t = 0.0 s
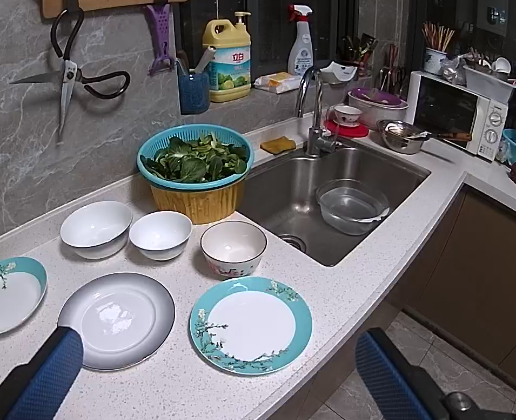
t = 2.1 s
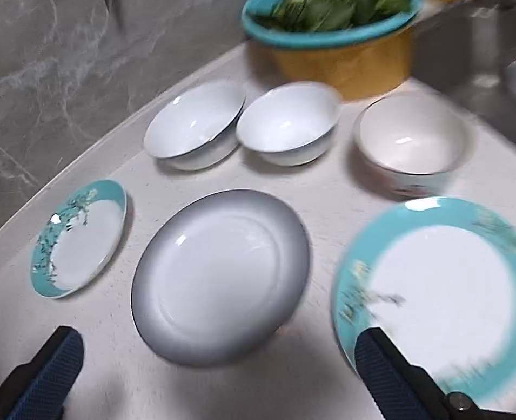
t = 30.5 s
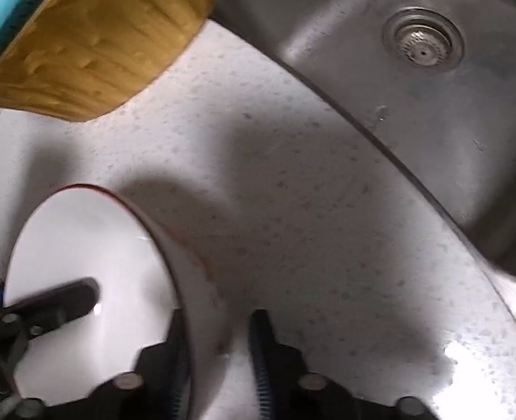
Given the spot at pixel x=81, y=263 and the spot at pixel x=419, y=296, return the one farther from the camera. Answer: The spot at pixel x=81, y=263 is deeper.
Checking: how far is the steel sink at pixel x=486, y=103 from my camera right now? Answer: Close to 29.6 centimetres.
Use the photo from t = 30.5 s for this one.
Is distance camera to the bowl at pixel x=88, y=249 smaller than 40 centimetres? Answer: Yes
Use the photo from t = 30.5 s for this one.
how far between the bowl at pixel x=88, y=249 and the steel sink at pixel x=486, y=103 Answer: My estimate is 40.3 centimetres.
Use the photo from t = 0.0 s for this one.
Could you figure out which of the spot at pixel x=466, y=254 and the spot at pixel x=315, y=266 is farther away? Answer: My answer is the spot at pixel x=466, y=254.
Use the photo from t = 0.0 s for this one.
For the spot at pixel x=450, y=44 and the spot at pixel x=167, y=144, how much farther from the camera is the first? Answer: 50.2 centimetres behind.
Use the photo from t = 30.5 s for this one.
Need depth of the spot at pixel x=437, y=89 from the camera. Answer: The depth is 32.0 centimetres.
